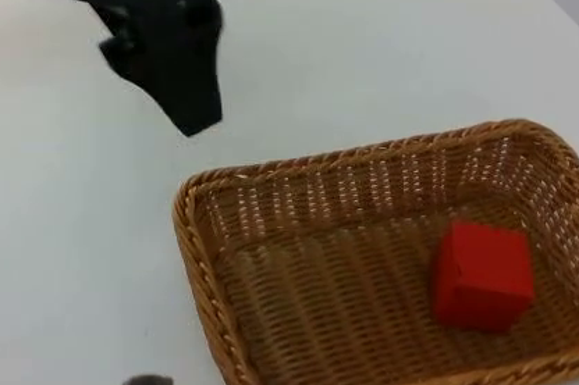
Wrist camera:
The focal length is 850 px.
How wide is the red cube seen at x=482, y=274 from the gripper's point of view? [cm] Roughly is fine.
~6 centimeters.
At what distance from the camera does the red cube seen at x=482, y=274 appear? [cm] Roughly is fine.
~54 centimeters.
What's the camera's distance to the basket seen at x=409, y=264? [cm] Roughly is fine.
~60 centimeters.
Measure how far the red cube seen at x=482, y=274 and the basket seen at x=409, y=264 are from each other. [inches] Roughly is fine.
~3 inches.
